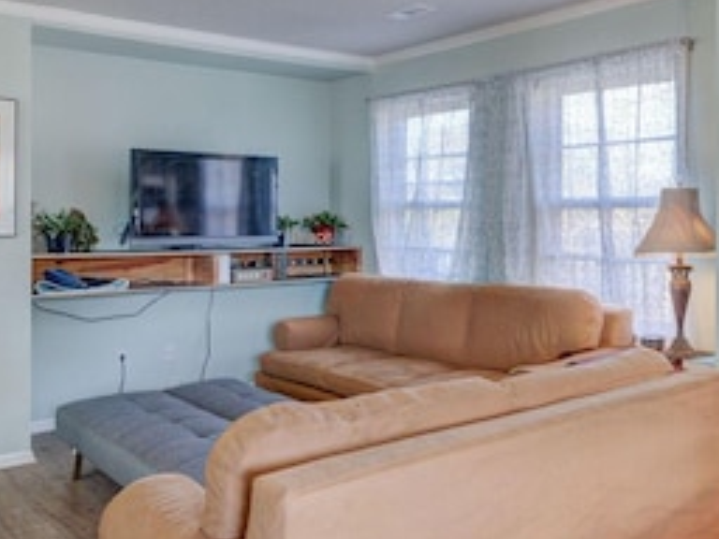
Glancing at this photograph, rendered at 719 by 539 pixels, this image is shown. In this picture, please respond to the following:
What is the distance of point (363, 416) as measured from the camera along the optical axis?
1.72 meters

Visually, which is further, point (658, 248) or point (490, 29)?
point (490, 29)

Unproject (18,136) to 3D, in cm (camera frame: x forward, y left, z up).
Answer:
(440, 176, 72)

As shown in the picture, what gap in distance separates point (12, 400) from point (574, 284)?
3095 mm

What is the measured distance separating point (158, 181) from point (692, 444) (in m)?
3.87

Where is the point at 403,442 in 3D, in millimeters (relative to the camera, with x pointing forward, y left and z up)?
(1700, -105, -368)

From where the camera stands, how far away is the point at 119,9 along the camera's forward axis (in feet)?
14.8

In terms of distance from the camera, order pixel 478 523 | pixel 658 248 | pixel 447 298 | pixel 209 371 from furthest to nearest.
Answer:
pixel 209 371 → pixel 447 298 → pixel 658 248 → pixel 478 523

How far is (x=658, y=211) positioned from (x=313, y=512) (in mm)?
2692

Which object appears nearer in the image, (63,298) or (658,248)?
(658,248)

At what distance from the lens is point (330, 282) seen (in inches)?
231

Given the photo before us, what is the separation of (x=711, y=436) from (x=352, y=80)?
4.37 m

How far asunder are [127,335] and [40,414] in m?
0.66

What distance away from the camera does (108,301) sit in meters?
5.22

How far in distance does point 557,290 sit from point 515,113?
122 cm

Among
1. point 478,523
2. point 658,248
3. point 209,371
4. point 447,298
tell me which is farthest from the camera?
point 209,371

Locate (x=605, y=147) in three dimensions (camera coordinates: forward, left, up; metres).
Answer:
(4.04, -1.34, 0.66)

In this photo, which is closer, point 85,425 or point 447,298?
point 85,425

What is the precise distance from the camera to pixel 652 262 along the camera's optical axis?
3.88 m

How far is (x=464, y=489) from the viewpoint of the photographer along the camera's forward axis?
1662mm

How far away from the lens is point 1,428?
447 cm

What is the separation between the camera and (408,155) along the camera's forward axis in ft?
17.7

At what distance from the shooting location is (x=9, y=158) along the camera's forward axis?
439cm
